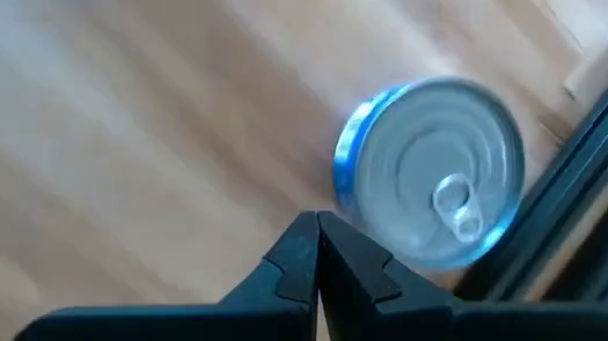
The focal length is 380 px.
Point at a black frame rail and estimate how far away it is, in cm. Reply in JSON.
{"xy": [600, 145], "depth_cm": 20.8}
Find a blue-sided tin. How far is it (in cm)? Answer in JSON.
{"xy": [429, 168], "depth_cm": 16.6}
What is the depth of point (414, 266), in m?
0.170
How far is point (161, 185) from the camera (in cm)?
17.2
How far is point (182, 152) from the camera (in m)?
0.173
